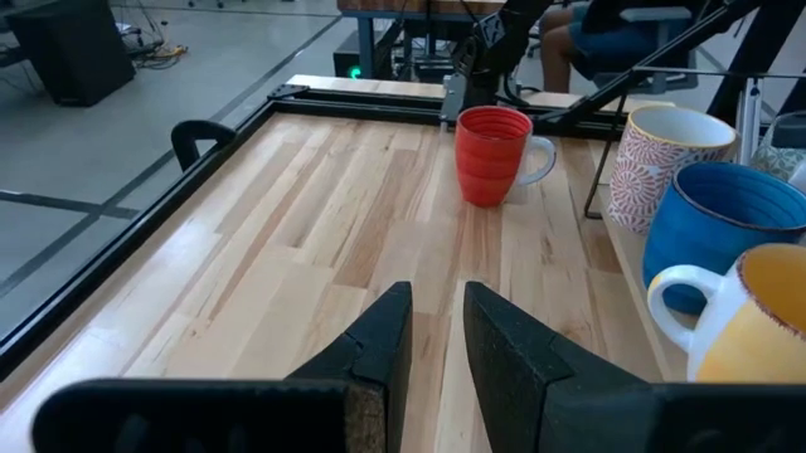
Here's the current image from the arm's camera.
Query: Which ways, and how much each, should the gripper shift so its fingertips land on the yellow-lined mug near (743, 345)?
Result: 0.176 metres to the right, 0.081 metres down and 0.092 metres forward
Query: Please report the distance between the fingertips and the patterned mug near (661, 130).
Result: Around 0.378 metres
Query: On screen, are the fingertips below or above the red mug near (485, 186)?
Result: Below
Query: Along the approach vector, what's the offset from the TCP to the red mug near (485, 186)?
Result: Around 0.380 metres
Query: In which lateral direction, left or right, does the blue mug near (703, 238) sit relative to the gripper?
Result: Right
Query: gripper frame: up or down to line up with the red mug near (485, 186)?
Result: Down
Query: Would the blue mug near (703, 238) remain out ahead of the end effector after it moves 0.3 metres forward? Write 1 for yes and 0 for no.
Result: 0
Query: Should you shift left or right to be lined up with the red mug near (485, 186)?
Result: Right
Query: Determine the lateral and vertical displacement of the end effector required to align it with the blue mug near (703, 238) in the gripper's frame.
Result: 0.203 metres to the right and 0.049 metres down
